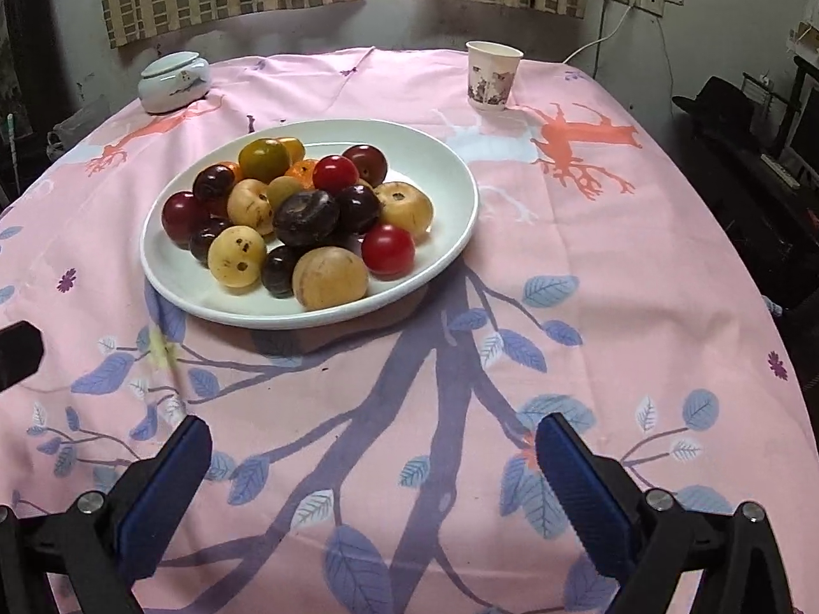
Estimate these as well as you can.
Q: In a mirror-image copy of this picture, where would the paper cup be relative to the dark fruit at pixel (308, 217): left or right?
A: left
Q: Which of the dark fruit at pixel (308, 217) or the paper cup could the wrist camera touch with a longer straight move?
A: the paper cup
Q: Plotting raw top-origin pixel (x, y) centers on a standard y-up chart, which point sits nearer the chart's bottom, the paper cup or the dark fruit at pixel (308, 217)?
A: the paper cup
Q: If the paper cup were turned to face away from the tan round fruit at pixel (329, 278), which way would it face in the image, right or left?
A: right
